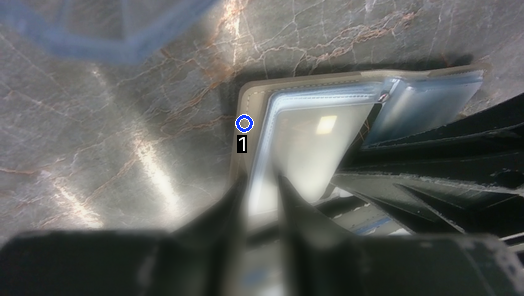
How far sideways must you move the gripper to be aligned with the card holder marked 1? left: 8 mm
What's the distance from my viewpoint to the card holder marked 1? 118 mm
